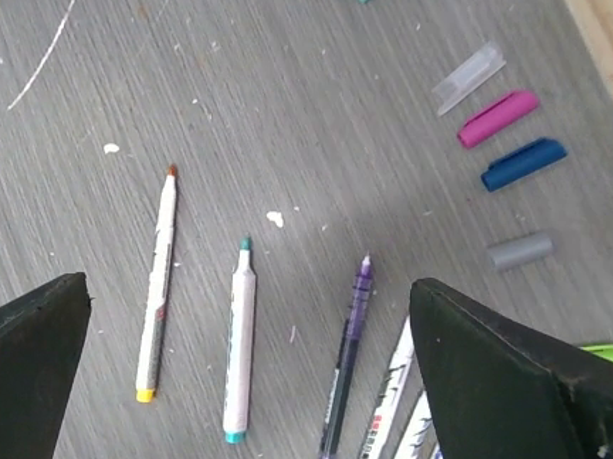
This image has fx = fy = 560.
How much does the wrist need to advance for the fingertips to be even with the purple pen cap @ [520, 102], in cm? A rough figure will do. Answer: 15 cm along the approach axis.
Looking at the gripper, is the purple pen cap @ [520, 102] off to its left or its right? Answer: Right, judging by the image.
